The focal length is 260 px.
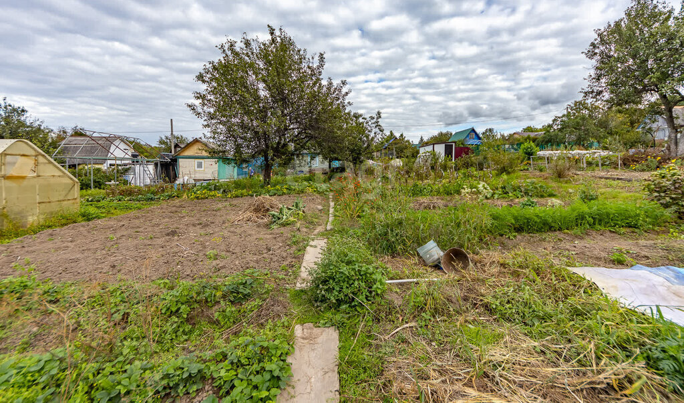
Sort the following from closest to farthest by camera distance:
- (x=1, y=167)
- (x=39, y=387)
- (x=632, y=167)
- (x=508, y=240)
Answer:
(x=39, y=387) → (x=508, y=240) → (x=1, y=167) → (x=632, y=167)

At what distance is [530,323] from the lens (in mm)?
2059

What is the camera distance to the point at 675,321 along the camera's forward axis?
184 cm

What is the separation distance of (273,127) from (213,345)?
8173mm

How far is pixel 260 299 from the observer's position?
2445 mm

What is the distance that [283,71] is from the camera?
30.3 ft

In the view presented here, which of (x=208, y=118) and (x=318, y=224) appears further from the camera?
(x=208, y=118)

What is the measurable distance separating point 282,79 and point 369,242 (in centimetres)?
771

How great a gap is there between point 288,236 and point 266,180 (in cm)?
714

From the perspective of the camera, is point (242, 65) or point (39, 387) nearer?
point (39, 387)

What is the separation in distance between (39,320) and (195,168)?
24.9 m

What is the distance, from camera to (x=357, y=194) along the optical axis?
574cm

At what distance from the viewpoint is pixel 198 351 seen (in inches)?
70.5

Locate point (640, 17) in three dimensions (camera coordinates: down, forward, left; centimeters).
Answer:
(-988, 1376, -1608)

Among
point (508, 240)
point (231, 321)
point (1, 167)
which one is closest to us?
point (231, 321)

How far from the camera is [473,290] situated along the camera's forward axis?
256 centimetres

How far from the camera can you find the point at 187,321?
214 cm

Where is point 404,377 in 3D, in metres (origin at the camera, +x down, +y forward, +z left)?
(1.12, 1.63, -0.40)

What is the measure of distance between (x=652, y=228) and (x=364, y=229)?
16.4 feet

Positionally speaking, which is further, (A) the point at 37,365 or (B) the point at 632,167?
(B) the point at 632,167

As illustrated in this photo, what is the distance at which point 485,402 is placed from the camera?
1.38 metres

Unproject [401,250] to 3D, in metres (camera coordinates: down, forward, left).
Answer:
(0.69, 3.61, -0.83)

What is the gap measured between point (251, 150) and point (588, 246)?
393 inches
